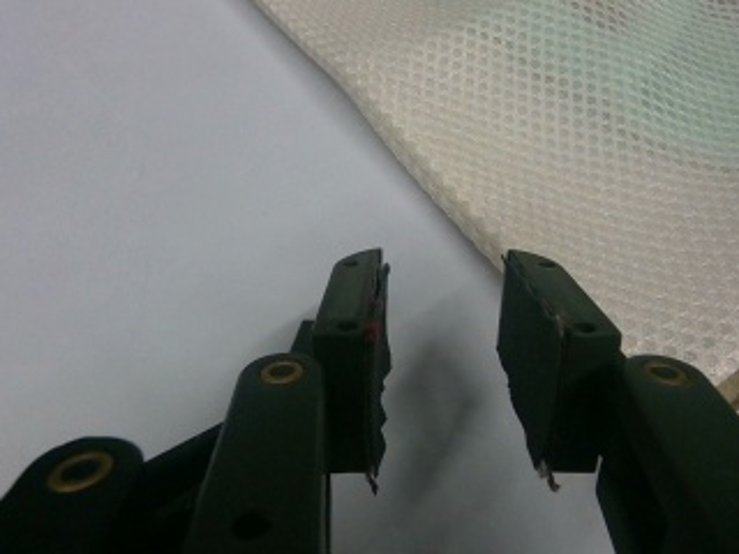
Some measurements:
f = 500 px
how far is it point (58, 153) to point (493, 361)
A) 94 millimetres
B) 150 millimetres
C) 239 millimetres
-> B)
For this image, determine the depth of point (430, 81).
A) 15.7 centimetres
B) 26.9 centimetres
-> A)
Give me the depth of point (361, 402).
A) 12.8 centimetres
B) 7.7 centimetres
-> B)
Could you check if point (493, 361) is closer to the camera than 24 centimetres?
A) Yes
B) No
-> A)
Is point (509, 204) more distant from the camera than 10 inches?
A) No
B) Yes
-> A)
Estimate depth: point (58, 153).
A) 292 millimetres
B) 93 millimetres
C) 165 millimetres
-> C)
